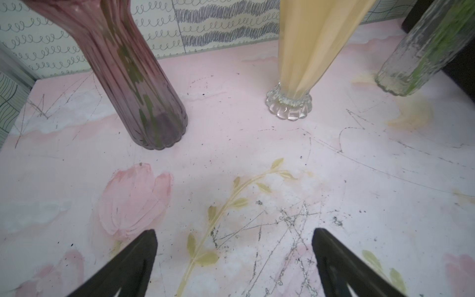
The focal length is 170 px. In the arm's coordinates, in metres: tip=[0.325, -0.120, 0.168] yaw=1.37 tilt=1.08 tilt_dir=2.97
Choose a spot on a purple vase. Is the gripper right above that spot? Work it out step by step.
Purple vase: pixel (98, 22)
Where the gripper would land: (239, 255)
Error right in the image ≈ -0.117 m
Error up in the image ≈ 0.152 m
Image right, in the arm's axes = (cos(yaw), sin(yaw)) = (cos(1.37), sin(1.37)) = (0.199, 0.980)
Image up, in the arm's axes = (-sin(yaw), cos(yaw)) = (-0.980, 0.199)
Move = error right × image right + error up × image up = -0.117 × (0.199, 0.980) + 0.152 × (-0.980, 0.199) = (-0.172, -0.084) m
New position = tip + move = (0.325, -0.120) + (-0.172, -0.084) = (0.153, -0.204) m
Distance to move = √((-0.172)² + (-0.084)²) = 0.191 m
Lined up (within 0.02 m)? 0.191 ≥ 0.02, so no
